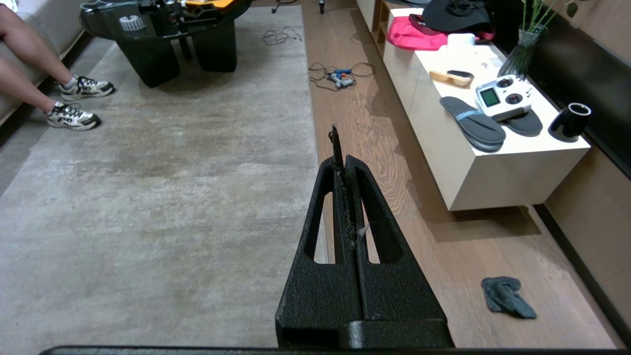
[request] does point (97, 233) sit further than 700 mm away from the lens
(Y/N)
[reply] Y
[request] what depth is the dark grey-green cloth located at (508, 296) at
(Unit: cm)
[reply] 103.3
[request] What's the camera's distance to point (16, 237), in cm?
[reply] 128.0
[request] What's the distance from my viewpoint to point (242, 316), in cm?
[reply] 106.7
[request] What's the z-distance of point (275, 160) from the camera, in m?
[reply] 1.534
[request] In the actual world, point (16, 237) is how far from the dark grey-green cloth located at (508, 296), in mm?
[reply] 1861
